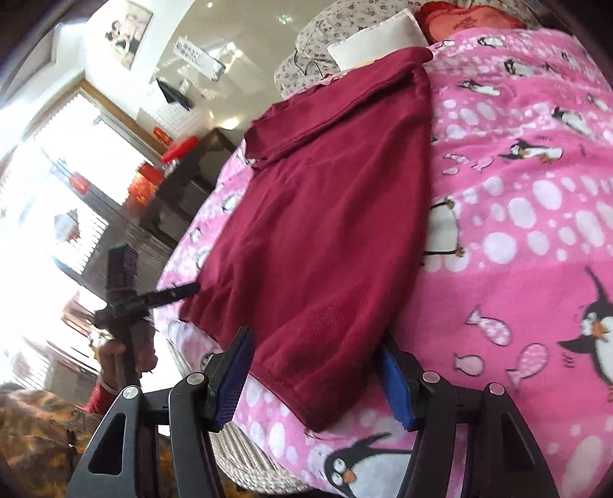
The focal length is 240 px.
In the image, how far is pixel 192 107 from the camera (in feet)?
4.974

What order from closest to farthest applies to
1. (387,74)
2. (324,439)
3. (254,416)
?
1. (324,439)
2. (254,416)
3. (387,74)

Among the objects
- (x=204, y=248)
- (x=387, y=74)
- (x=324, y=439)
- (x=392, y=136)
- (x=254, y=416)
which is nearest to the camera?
(x=324, y=439)

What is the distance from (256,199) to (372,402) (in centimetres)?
32.6

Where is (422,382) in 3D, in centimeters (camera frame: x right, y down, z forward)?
(4.1, 4.0, 7.2)

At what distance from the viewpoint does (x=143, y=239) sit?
2.073 metres

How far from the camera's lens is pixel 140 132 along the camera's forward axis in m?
1.822

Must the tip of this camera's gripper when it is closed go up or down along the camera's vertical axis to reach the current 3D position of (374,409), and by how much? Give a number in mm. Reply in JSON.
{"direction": "down", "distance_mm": 30}

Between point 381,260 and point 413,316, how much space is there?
38 millimetres

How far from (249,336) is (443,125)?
0.751ft

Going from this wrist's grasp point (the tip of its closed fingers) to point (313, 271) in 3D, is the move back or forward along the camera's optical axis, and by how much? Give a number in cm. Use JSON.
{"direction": "forward", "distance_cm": 3.6}

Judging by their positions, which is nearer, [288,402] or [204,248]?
[288,402]

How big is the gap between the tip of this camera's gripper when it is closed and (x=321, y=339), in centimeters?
0.9

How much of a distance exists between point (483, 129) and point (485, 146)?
0.099ft

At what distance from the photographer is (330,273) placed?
0.156m

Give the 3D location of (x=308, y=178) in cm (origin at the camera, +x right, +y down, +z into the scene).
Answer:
(0.0, -10.4, 25.2)

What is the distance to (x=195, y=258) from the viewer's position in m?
0.425

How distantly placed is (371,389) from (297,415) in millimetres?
39

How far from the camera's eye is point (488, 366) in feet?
0.245

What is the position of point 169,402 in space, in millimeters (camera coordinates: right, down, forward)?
(-46, 43, 60)

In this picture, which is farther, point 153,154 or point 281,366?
point 153,154

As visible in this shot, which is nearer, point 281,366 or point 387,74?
point 281,366

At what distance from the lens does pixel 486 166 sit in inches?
4.60

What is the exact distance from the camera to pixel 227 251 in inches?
12.51

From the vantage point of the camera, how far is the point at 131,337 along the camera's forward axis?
24.5 centimetres

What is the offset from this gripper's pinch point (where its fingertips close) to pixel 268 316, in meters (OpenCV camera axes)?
(-0.031, -0.003, 0.048)

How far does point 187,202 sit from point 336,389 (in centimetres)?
277.9
